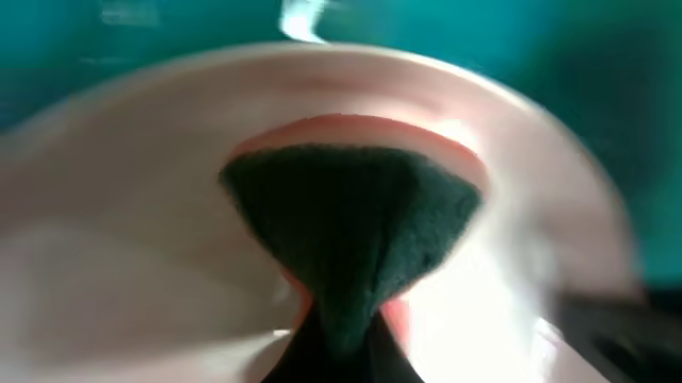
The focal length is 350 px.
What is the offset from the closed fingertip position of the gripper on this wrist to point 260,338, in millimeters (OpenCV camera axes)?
(-24, 11, 10)

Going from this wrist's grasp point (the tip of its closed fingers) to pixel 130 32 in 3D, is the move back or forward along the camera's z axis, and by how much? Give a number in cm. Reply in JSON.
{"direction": "back", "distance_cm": 1.8}

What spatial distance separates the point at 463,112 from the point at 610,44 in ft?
0.156

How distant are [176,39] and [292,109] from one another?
3.1cm

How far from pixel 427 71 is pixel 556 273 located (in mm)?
83

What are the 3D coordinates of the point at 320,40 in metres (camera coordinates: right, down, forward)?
(-0.005, -0.037, 0.085)

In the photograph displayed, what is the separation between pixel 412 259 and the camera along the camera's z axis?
0.102m

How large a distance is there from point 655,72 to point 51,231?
175mm

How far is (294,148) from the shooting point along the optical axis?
90 mm

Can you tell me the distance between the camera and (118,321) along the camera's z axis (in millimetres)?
97

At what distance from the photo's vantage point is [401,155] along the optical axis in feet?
0.316

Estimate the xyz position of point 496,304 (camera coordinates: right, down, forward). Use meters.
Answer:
(0.052, 0.038, 0.117)

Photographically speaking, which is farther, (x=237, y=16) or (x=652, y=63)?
(x=652, y=63)

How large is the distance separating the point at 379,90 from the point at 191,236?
0.214 ft

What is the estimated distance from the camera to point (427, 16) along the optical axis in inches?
3.53

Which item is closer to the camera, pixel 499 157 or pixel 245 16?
pixel 245 16

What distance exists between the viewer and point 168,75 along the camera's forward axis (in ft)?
0.267

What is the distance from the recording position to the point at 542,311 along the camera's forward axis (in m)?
0.119

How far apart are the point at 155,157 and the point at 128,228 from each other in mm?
21

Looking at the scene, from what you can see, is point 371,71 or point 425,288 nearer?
point 371,71

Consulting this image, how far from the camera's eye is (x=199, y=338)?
104mm

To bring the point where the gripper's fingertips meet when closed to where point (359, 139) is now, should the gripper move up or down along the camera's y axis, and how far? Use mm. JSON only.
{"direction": "up", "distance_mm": 48}

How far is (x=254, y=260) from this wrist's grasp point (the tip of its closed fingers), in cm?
2.8

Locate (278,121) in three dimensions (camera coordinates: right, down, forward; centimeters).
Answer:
(-1.7, -1.9, 9.1)

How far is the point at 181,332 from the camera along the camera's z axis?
103mm
